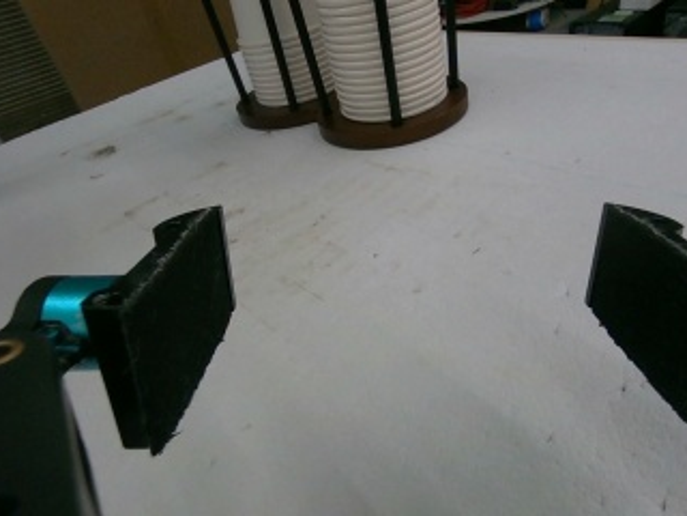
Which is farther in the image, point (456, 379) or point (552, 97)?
point (552, 97)

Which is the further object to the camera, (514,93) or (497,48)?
(497,48)

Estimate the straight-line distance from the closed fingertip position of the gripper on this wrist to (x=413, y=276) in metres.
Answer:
0.082

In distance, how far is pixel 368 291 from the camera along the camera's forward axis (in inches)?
7.58

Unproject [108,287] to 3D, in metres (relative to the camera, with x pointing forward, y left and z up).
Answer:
(0.082, 0.040, -0.005)

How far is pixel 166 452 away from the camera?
15.5 centimetres

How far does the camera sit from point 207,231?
0.103 m

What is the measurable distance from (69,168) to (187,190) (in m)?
0.156

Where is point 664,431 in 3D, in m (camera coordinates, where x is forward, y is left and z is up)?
(0.119, -0.086, -0.046)

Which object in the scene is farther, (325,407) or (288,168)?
(288,168)

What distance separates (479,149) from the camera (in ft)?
0.871

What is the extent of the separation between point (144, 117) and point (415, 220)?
36.6 cm

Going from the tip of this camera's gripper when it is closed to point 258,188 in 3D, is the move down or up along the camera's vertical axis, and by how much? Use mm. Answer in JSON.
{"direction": "up", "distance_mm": 49}

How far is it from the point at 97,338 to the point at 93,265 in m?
0.216

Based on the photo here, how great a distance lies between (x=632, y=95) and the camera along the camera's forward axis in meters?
0.274

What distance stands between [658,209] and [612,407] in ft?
0.339

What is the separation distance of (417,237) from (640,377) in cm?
10.7

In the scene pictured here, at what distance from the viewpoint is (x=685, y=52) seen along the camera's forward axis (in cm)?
30.7

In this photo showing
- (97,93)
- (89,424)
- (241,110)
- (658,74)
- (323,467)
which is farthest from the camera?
(97,93)

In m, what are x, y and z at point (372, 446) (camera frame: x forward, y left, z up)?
(0.138, -0.009, -0.056)

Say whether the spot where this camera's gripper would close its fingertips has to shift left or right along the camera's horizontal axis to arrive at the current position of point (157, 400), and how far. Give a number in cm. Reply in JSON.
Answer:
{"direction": "left", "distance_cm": 4.7}

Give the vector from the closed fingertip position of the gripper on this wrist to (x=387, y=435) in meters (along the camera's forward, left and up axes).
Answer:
(0.028, 0.003, -0.047)

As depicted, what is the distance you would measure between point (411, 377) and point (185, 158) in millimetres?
274

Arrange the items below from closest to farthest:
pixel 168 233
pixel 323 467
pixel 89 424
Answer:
pixel 168 233 → pixel 323 467 → pixel 89 424

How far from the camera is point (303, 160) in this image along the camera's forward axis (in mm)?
309

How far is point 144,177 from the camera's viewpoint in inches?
13.77

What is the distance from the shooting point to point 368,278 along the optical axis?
199mm
